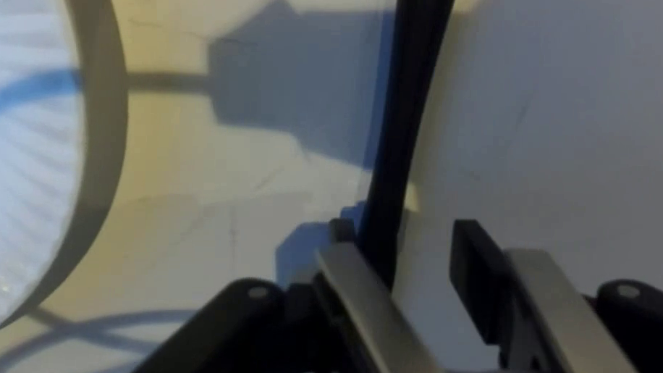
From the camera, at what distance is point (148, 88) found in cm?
15.7

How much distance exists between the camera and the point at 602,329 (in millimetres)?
102

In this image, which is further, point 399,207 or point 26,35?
point 399,207

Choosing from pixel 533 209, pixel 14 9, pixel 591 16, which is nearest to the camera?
pixel 14 9

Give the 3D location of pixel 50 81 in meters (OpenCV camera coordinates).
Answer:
(-0.076, -0.028, 0.140)

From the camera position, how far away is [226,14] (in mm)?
151

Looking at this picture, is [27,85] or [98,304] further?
[98,304]

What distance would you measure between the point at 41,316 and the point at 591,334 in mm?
179

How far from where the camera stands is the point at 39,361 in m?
0.199

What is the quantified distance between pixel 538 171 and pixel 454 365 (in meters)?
0.090

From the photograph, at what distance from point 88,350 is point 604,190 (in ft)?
0.648

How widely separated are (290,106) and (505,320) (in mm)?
86

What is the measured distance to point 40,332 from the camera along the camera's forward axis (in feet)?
0.634

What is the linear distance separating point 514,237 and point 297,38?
0.349 feet

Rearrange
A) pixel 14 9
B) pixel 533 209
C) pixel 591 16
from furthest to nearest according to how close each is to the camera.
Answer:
pixel 533 209, pixel 591 16, pixel 14 9

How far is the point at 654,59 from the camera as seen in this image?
170 millimetres

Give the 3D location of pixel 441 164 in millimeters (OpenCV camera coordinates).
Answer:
(37, -7, 180)

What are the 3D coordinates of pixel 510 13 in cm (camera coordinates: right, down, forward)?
(5.3, -5.1, 15.9)

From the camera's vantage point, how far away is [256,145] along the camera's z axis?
0.169 m

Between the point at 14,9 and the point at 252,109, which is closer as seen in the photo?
the point at 14,9

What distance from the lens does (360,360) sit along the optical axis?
0.297 feet

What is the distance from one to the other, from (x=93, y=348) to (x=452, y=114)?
157 millimetres

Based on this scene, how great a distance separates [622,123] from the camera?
17.9 cm
